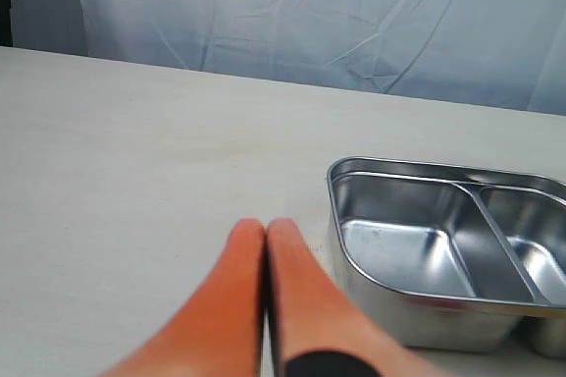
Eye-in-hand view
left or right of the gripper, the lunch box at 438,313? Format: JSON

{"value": "right"}

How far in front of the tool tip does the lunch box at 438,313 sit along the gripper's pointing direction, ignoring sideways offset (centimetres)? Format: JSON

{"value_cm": 13.8}

